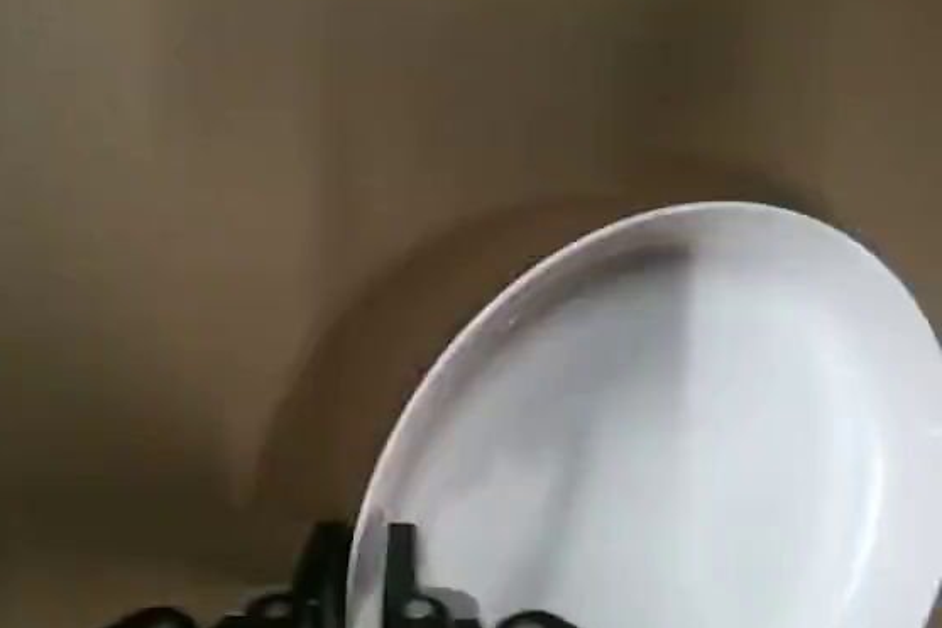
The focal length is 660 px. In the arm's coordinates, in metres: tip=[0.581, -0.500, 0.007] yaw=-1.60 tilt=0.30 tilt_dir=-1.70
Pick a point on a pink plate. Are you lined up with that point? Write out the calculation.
Pink plate: pixel (653, 473)
Going straight down, the gripper lands at: (363, 547)
Error right in the image ≈ 0.084 m
Error up in the image ≈ 0.009 m
Image right, in the arm's axes = (cos(yaw), sin(yaw)) = (cos(-1.60), sin(-1.60)) = (-0.029, -1.000)
Image up, in the arm's axes = (-sin(yaw), cos(yaw)) = (1.000, -0.029)
Move = error right * image right + error up * image up = 0.084 * (-0.029, -1.000) + 0.009 * (1.000, -0.029) = (0.007, -0.084) m
Target = tip + move = (0.581, -0.500) + (0.007, -0.084) = (0.588, -0.584) m
Distance to move = sqrt(0.007^2 + (-0.084)^2) = 0.084 m
Lined up (within 0.02 m)? 0.084 >= 0.02, so no
